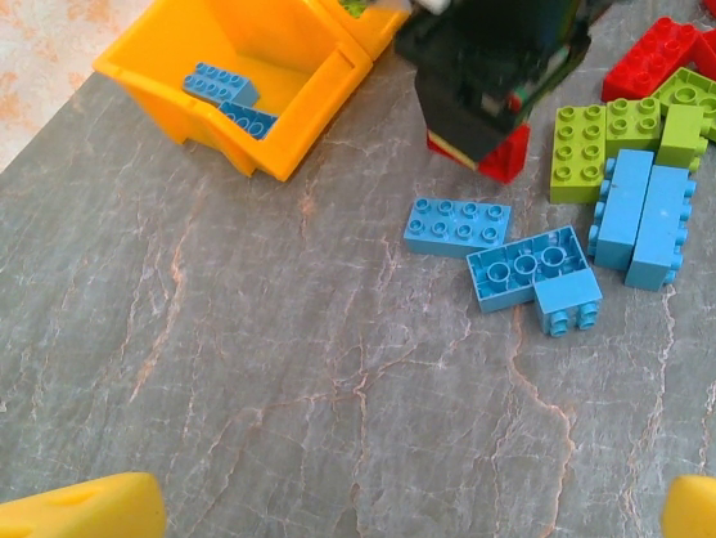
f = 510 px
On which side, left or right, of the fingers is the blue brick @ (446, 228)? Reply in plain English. The blue brick @ (446, 228)? right.
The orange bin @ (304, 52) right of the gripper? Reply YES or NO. NO.
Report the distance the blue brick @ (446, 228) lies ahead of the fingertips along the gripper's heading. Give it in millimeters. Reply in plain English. 239 mm from the fingertips.
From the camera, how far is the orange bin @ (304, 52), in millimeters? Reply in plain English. That's 412 mm.
